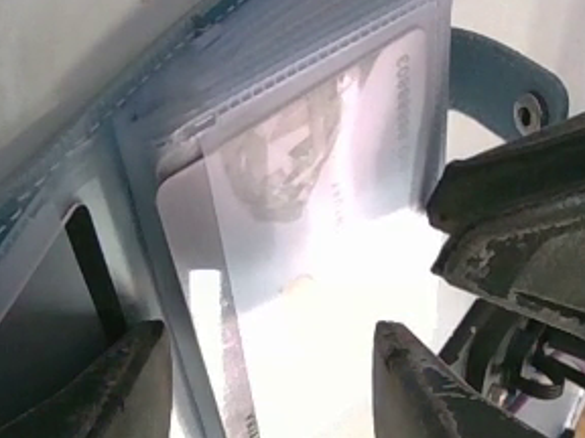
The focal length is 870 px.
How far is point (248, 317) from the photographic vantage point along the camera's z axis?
0.492ft

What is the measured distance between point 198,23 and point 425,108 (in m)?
0.04

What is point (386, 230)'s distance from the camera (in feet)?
0.55

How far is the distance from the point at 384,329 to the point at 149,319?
0.04m

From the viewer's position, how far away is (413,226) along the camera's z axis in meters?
0.17

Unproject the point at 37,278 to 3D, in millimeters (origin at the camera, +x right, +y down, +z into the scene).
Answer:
(-35, 8, 120)

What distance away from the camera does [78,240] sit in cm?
12.4

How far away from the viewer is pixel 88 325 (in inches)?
5.19

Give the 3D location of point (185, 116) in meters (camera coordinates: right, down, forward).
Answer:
(-0.015, -0.014, 0.121)

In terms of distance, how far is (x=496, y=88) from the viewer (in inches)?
7.50

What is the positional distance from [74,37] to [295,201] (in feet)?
0.15

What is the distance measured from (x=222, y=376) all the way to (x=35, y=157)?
5.6 centimetres

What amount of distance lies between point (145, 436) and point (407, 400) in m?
0.04

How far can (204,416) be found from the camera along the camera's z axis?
0.536ft

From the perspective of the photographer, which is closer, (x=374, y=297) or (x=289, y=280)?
(x=289, y=280)

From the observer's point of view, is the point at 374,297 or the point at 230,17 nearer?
the point at 230,17

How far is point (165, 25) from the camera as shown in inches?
5.21

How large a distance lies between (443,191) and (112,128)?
69 millimetres

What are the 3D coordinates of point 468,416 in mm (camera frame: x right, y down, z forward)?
(20, 22, 98)

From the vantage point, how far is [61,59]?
0.378ft
